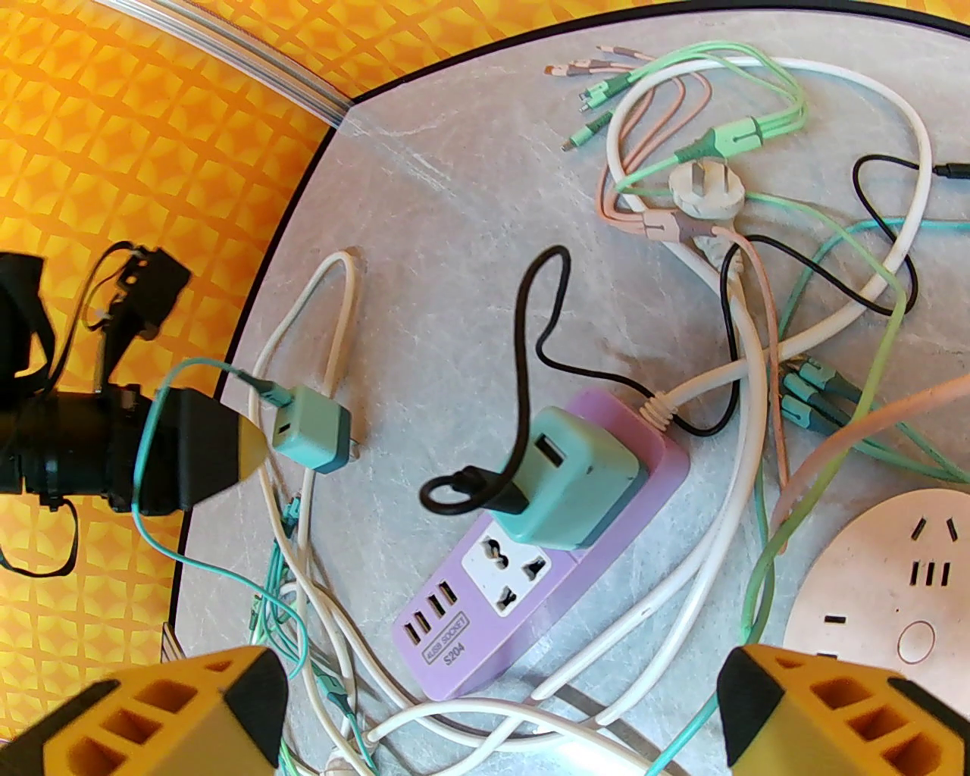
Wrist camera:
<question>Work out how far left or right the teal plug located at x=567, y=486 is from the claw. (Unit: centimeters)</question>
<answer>2.0 centimeters to the right</answer>
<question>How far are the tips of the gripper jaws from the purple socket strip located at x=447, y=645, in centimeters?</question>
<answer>roughly 13.3 centimeters</answer>
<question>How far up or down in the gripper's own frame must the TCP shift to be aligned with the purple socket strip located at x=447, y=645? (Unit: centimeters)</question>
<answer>10.2 centimeters down</answer>
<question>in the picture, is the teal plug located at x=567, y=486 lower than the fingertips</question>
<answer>no</answer>
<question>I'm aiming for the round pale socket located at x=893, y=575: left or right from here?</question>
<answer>right</answer>
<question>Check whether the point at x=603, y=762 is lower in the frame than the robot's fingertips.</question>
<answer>yes</answer>
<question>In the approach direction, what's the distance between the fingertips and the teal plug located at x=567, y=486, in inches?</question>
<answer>roughly 2.5 inches</answer>
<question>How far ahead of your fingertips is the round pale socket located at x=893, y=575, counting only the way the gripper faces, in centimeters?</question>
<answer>roughly 2.0 centimeters</answer>
